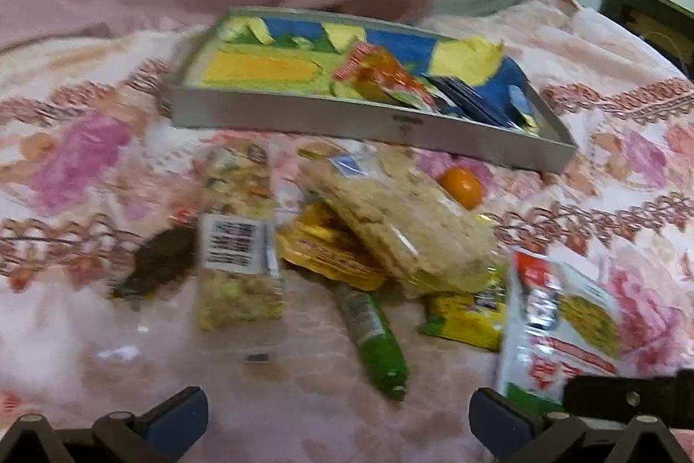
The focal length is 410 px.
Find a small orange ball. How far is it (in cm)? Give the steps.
Location: (455, 181)
Edge pixels: (446, 170), (479, 203)
Size in pixels = sqrt((479 - 446)^2 + (203 - 170)^2) = 47 px
Real size: about 3.3 cm
Distance = focal length * real size / size in pixels = 410 * 3.3 / 47 = 28.8 cm
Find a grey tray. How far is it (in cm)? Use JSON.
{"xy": [197, 105], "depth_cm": 27.4}
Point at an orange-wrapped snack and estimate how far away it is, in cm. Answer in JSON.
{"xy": [369, 68], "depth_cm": 33.6}
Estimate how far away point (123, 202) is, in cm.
21.8
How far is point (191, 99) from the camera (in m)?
0.27
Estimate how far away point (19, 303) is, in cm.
16.5
